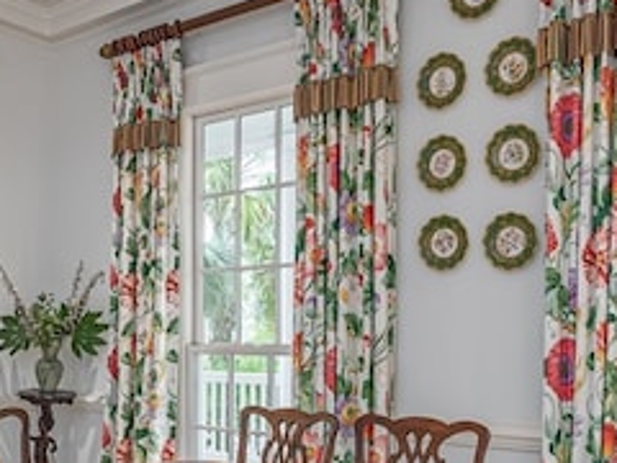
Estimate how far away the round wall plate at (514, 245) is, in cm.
326.6
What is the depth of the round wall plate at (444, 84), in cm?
345.3
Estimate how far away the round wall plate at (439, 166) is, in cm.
345.3
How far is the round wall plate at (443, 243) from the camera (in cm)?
344.7
